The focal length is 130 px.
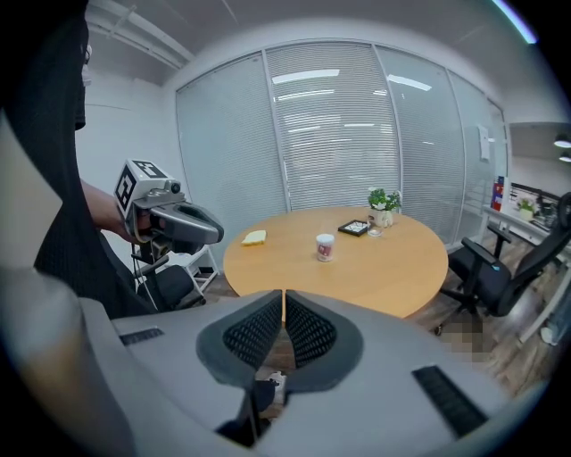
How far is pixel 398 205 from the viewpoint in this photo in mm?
518

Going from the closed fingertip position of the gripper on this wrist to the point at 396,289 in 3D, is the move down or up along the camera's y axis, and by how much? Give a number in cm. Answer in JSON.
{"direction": "down", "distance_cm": 9.7}

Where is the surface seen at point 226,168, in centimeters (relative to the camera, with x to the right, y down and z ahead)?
(-59.5, -57.7, 121.0)

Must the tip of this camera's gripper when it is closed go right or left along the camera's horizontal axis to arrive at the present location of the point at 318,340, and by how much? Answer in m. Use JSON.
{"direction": "right", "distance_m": 0.025}

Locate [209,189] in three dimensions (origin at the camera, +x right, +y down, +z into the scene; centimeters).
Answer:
(-82.6, -39.5, 130.5)

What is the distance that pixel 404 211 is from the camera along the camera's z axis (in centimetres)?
112.5

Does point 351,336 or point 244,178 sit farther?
point 244,178

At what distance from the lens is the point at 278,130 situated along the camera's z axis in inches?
40.82

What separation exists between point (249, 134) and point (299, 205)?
820 mm

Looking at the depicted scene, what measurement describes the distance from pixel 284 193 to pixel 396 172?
1103 millimetres

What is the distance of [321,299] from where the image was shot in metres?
0.084

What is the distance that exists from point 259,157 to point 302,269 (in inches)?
43.84

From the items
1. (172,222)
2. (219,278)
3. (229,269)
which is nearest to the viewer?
(172,222)

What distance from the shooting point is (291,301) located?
94 mm

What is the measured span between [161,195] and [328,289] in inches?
15.06

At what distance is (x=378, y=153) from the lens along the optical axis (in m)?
0.990

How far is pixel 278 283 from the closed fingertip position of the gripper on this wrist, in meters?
0.267

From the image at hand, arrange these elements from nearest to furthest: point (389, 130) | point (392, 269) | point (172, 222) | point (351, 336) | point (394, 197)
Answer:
1. point (351, 336)
2. point (172, 222)
3. point (392, 269)
4. point (394, 197)
5. point (389, 130)

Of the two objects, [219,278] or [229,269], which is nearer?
[229,269]

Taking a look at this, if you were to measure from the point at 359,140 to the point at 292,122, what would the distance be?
2.013 feet

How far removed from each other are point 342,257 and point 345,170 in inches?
37.98

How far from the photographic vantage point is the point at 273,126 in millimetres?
1035

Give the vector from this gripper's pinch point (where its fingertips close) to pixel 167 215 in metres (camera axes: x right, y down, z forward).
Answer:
(-0.148, -0.067, 0.036)

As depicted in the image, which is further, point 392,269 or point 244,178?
point 244,178

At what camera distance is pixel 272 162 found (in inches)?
45.37

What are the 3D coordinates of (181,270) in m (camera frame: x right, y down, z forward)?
(-0.914, 0.380, 0.973)

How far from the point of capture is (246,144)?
1.113 meters
